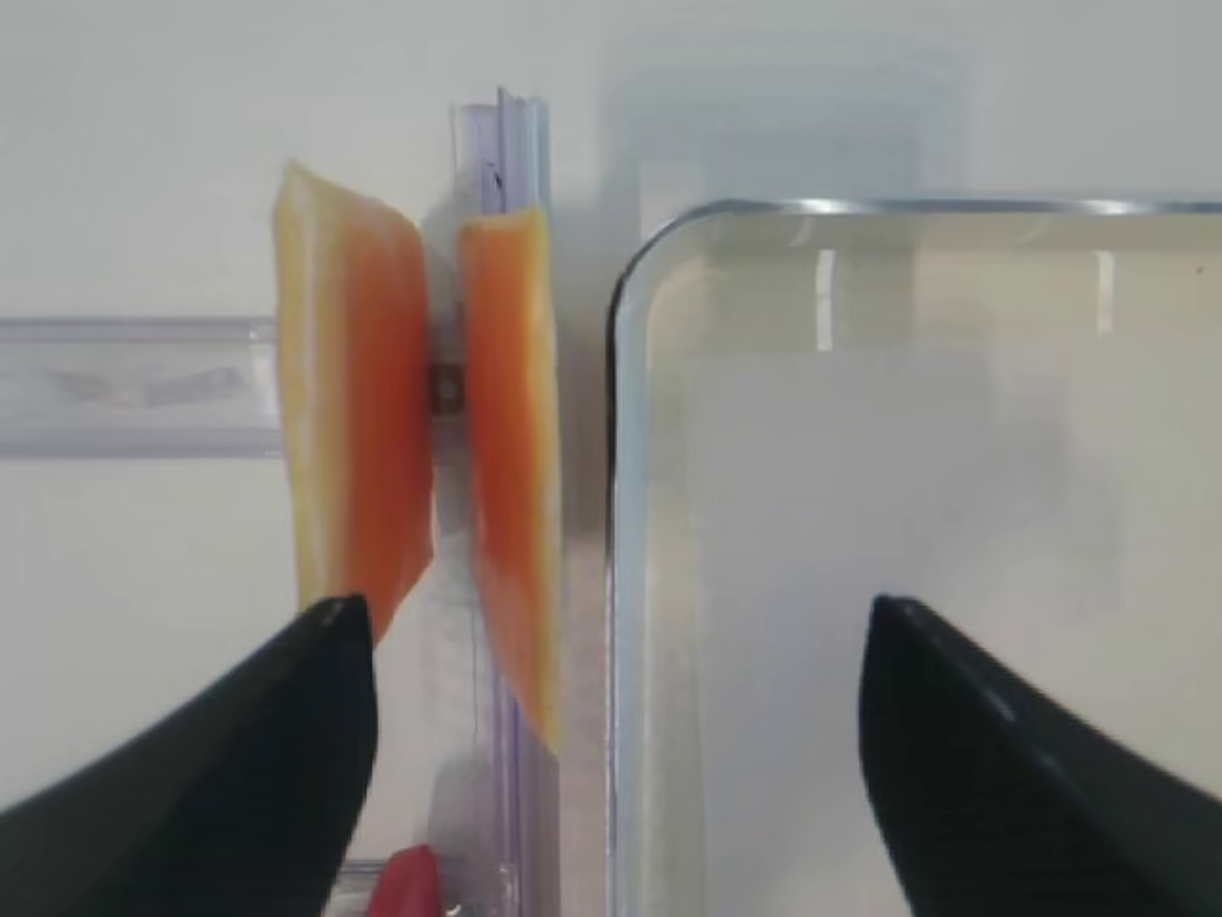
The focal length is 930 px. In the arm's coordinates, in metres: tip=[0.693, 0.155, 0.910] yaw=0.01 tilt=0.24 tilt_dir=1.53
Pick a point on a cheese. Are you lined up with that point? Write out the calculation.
Cheese: pixel (409, 469)
Where the gripper would land: (607, 466)
Offset right in the picture ~ -0.043 m
Offset up in the picture ~ 0.006 m
Picture right, in the arm's axes = (cos(yaw), sin(yaw)) = (cos(0.01), sin(0.01)) = (1.000, 0.010)
Picture up, in the arm's axes = (-sin(yaw), cos(yaw)) = (-0.010, 1.000)
Move = offset right * picture right + offset up * picture up = -0.043 * (1.000, 0.010) + 0.006 * (-0.010, 1.000) = (-0.043, 0.006) m
New position = tip + move = (0.693, 0.155) + (-0.043, 0.006) = (0.650, 0.161) m
Length of the move = sqrt((-0.043)**2 + 0.006**2) = 0.043 m
Lined up (within 0.02 m)? 0.043 >= 0.02, so no
